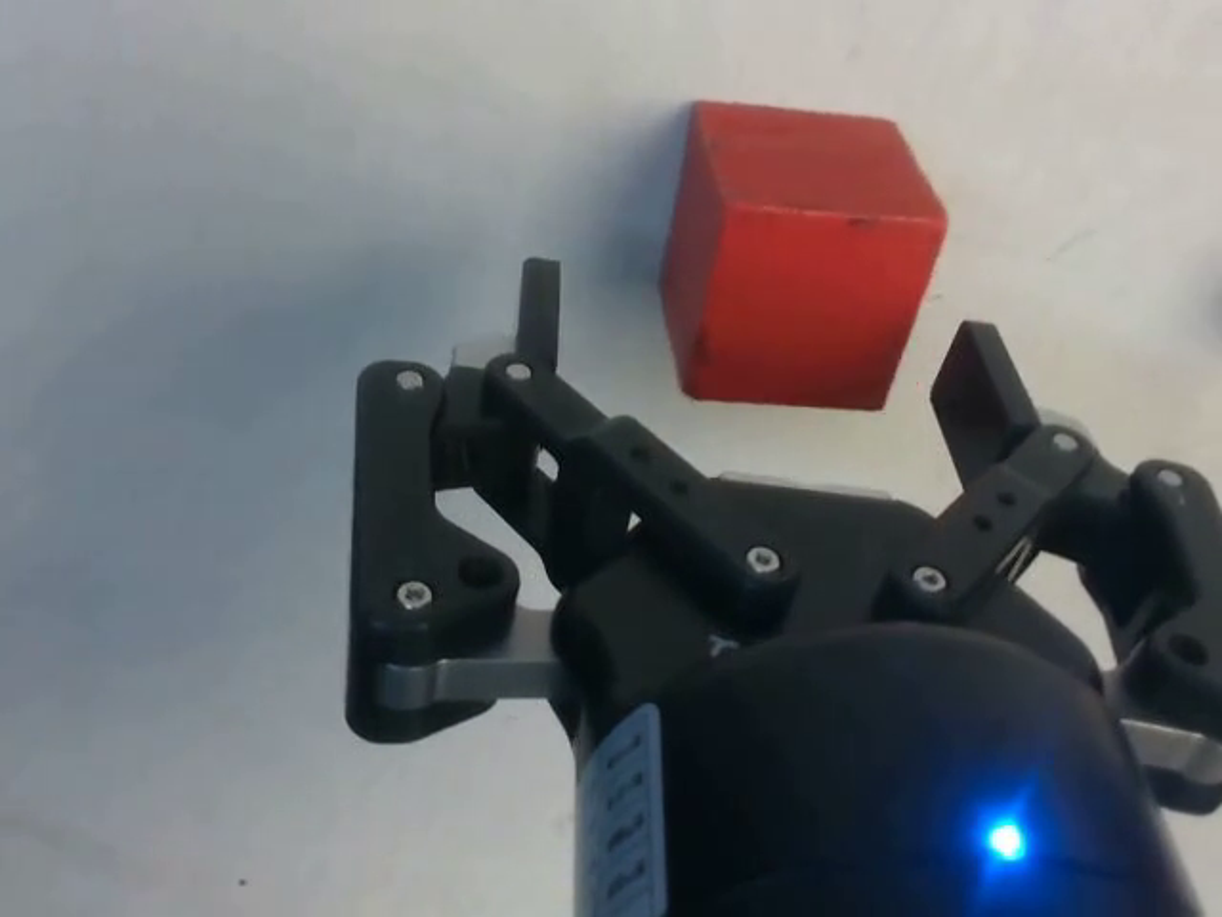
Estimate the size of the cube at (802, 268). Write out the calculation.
Physical size ≈ 6.8 cm
Opposite edges: (789, 403), (818, 114)
Size in pixels = √((818 - 789)² + (403 - 114)²) = 290 px
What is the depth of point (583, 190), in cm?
28.6
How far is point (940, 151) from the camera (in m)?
0.286
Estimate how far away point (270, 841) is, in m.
0.461
